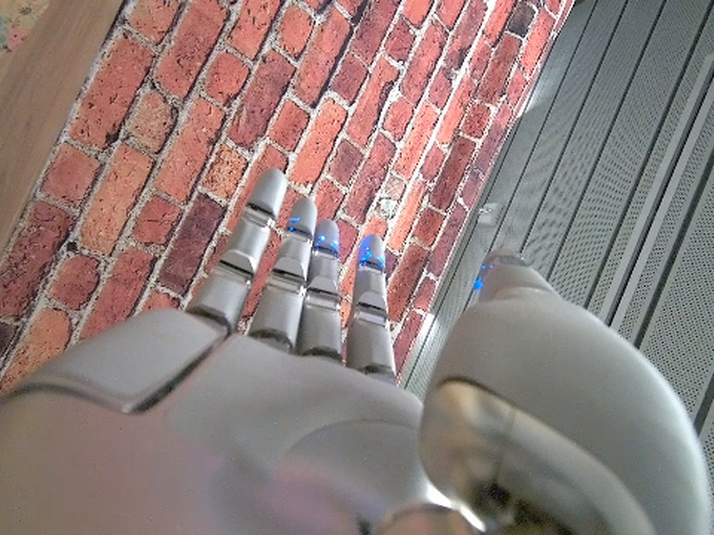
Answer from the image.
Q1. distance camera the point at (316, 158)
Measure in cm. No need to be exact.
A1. Its depth is about 72 cm.

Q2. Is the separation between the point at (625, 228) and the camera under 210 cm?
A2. yes

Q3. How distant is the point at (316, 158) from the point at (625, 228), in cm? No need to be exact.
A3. Best guess: 127 cm.

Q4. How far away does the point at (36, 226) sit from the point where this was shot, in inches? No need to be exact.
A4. It's 22 in away.

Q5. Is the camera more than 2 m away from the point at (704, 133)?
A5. no

